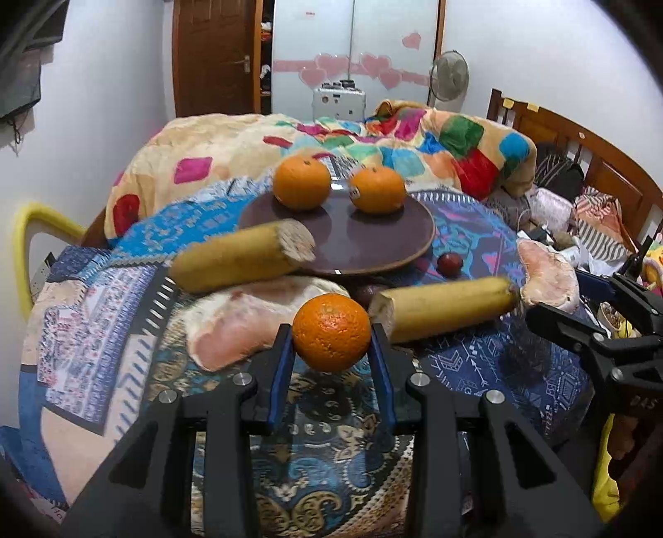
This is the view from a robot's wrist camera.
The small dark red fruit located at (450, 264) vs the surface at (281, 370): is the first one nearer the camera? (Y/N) N
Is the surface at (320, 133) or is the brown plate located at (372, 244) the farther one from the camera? the surface at (320, 133)
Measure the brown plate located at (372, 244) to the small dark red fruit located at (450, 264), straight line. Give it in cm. approximately 7.4 cm
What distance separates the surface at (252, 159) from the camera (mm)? approximately 510 mm
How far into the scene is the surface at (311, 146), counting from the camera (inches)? approximately 19.5 in
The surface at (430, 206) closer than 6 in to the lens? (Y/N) N
